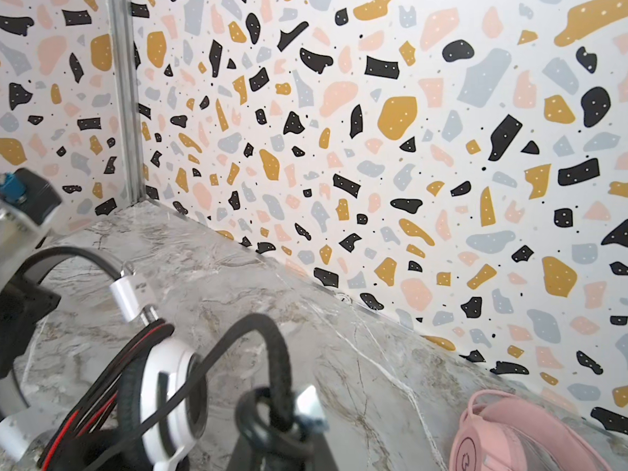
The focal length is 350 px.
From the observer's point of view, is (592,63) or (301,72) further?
(301,72)

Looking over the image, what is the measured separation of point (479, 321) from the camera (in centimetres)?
63.7

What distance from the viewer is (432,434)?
513 millimetres

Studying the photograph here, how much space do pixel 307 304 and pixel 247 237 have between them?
21.9 centimetres

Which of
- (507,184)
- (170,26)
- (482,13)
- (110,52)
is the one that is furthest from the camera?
(110,52)

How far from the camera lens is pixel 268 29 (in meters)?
0.592

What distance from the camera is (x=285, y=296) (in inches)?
26.45

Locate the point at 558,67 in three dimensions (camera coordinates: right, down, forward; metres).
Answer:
(0.297, -0.193, 0.469)

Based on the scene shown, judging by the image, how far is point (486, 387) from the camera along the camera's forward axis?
602mm

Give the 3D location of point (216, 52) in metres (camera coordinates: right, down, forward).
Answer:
(-0.184, -0.317, 0.647)

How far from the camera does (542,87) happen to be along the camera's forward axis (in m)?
0.483

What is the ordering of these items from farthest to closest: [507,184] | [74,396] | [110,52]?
1. [110,52]
2. [507,184]
3. [74,396]

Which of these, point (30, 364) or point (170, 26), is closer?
point (30, 364)

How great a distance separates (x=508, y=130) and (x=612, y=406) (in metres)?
0.437

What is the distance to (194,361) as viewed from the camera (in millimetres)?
302

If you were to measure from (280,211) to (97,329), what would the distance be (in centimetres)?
38.2

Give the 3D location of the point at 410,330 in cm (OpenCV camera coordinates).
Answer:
(17.8, 17.0, 69.7)

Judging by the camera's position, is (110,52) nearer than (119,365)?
No

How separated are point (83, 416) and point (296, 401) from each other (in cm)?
28.2

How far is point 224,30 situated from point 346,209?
37.2 cm

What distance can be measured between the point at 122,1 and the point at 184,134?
10.20 inches

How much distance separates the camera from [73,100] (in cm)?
67.2

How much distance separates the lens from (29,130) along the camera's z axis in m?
0.619
